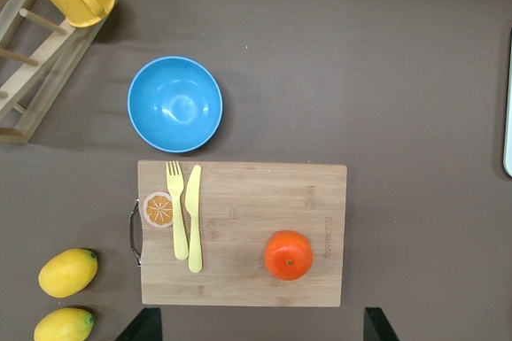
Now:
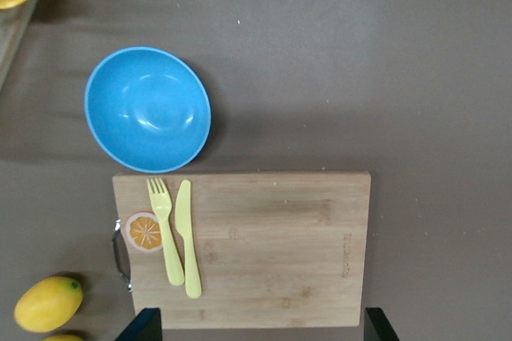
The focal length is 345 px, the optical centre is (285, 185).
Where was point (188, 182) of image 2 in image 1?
[199, 167]
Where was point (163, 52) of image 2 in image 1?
[190, 61]
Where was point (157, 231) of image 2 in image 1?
[169, 209]
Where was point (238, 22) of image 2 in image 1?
[246, 47]
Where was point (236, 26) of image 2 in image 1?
[245, 49]
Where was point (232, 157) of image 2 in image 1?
[236, 149]
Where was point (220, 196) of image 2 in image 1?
[224, 180]
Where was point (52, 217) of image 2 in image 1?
[82, 196]
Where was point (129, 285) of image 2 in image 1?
[139, 260]
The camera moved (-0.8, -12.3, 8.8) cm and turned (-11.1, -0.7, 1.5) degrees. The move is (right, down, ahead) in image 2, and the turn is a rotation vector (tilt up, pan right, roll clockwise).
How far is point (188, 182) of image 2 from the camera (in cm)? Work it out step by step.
In image 1: (199, 167)
Lens distortion: small
With the camera's turn undone = (199, 167) rotated by (11.1, 0.7, -1.5) degrees = (200, 101)
Shift in y = 101 - 182 = -81 px
Pixels from centre = 101 - 185 = -84 px
Depth = (focal length * move down - pixels from centre * move ahead) / shift = (345 * (-12.3) - (-84) * 8.8) / (-81) = (-4243.5 - (-739.2)) / (-81) = -3504.3 / (-81) = 43.3 cm
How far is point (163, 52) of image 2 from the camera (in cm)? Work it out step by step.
In image 1: (190, 61)
Lens distortion: small
With the camera's turn undone = (190, 61) rotated by (11.1, 0.7, -1.5) degrees = (181, -18)
Shift in y = -18 - 52 = -70 px
Pixels from centre = -18 - 185 = -203 px
Depth = (focal length * move down - pixels from centre * move ahead) / shift = (345 * (-12.3) - (-203) * 8.8) / (-70) = (-4243.5 - (-1786.4)) / (-70) = -2457.1 / (-70) = 35.1 cm
